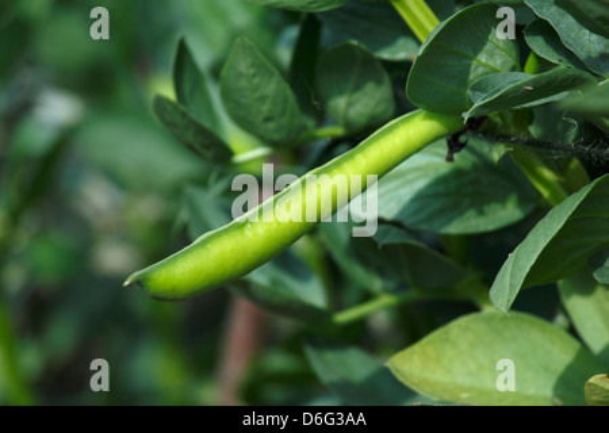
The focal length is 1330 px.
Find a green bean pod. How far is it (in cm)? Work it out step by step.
Pixel: (276, 229)
Endpoints: (149, 294), (455, 115)
Span in the image = √((455 − 149)² + (294 − 115)²) = 355 px
Real span ≈ 12.9 cm
Depth = focal length × real span ÷ span in the image = 1330 × 12.9 ÷ 355 = 48.3 cm
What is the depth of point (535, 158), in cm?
54.5
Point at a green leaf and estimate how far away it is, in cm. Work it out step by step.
Pixel: (456, 191)
Endpoints: (378, 192), (532, 188)
Span in the image = √((532 − 378)² + (192 − 188)²) = 154 px
Real span ≈ 6.9 cm
Depth = focal length × real span ÷ span in the image = 1330 × 6.9 ÷ 154 = 59.6 cm
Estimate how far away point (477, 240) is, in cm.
67.2
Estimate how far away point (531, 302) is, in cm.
65.9
